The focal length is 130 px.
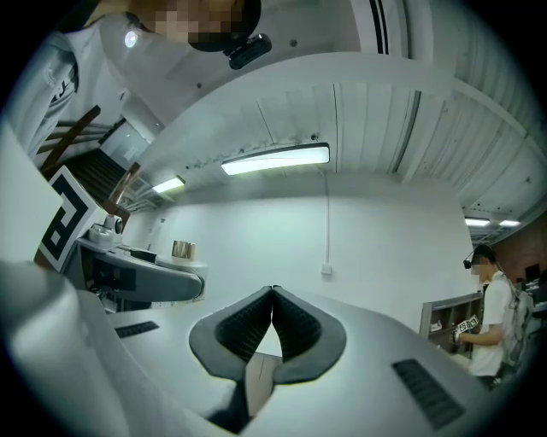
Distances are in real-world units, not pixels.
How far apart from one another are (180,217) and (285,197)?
211.8 centimetres

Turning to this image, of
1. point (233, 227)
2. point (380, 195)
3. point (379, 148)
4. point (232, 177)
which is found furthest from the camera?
point (232, 177)

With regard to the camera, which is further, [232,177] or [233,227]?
[232,177]

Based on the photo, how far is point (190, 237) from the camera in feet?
6.173

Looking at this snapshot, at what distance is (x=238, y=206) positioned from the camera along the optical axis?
1843 millimetres

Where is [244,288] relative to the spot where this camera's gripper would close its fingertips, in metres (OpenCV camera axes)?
(-0.314, 0.706, 1.138)

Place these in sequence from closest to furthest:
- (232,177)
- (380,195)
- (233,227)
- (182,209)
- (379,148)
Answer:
(379,148)
(380,195)
(233,227)
(232,177)
(182,209)

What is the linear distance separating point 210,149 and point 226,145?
26.8 centimetres

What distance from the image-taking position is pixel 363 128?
93.1 cm

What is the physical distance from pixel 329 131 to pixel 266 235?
128.4cm

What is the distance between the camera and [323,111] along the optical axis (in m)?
0.897

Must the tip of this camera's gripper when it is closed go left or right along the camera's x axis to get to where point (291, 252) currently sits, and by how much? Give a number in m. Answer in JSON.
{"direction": "right", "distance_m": 0.174}

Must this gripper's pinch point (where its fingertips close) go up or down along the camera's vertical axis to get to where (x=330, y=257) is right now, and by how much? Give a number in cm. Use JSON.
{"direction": "down", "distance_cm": 32.8}

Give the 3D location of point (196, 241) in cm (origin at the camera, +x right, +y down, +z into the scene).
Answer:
(-122.1, 37.2, 180.1)

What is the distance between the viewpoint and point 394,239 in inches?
39.00

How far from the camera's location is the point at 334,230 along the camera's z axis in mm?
1250

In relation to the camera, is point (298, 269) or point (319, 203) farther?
point (319, 203)

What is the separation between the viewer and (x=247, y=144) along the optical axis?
1374 mm

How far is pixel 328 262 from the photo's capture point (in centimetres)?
112.6

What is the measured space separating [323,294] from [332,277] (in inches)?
6.44

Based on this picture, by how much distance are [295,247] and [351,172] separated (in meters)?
1.200

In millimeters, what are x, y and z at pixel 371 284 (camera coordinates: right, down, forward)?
(837, 592, 903)

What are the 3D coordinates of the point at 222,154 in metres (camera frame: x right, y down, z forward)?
(-0.709, -0.837, 1.575)

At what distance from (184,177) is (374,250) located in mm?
3156

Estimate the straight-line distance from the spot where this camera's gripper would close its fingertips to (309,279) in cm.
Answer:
117.4

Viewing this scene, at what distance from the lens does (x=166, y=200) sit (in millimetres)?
2739

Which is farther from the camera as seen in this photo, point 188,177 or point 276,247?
point 188,177
